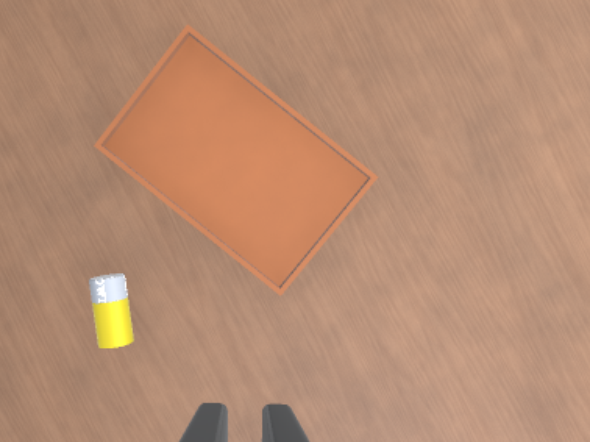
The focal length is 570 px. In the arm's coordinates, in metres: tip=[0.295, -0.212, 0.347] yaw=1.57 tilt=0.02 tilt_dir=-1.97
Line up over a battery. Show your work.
Battery: pixel (111, 311)
Going straight down, the gripper lands at: (251, 268)
Offset right in the image ≈ -0.099 m
Offset up in the image ≈ -0.030 m
Image right, in the arm's axes = (cos(yaw), sin(yaw)) = (cos(1.57), sin(1.57)) = (0.001, 1.000)
Image up, in the arm's axes = (-sin(yaw), cos(yaw)) = (-1.000, 0.001)
Move = offset right × image right + offset up × image up = -0.099 × (0.001, 1.000) + (-0.030) × (-1.000, 0.001) = (0.030, -0.099) m
New position = tip + move = (0.295, -0.212) + (0.030, -0.099) = (0.325, -0.311) m
Length of the move = √(0.030² + (-0.099)²) = 0.103 m
Lined up to begin with (within 0.02 m)? 0.103 ≥ 0.02, so no
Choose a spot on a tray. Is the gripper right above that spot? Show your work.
Tray: pixel (234, 160)
Going straight down, the gripper lands at: (251, 268)
Offset right in the image ≈ -0.013 m
Offset up in the image ≈ 0.078 m
Image right, in the arm's axes = (cos(yaw), sin(yaw)) = (cos(1.57), sin(1.57)) = (0.001, 1.000)
Image up, in the arm's axes = (-sin(yaw), cos(yaw)) = (-1.000, 0.001)
Move = offset right × image right + offset up × image up = -0.013 × (0.001, 1.000) + 0.078 × (-1.000, 0.001) = (-0.078, -0.013) m
New position = tip + move = (0.295, -0.212) + (-0.078, -0.013) = (0.217, -0.225) m
Length of the move = √((-0.078)² + (-0.013)²) = 0.079 m
Lined up (within 0.02 m)? 0.079 ≥ 0.02, so no
